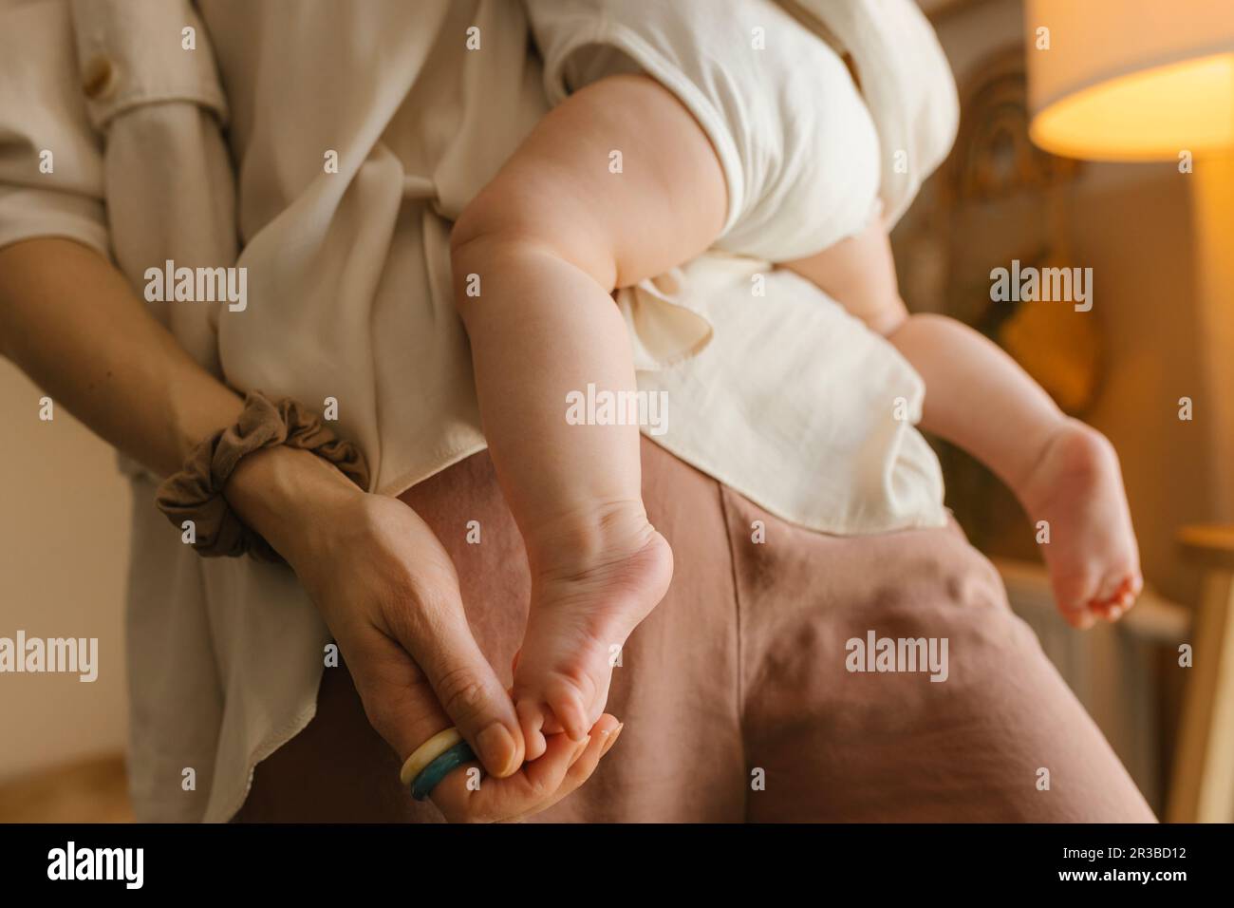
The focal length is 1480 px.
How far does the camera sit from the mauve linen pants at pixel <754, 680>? 68.4 centimetres.
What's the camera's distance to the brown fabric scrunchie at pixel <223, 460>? 60.2 centimetres.
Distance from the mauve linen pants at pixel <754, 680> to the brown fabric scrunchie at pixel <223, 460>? 25.9 centimetres.
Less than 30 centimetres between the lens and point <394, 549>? No.
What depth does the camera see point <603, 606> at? 54.8 centimetres.
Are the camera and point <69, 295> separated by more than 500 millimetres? Yes.
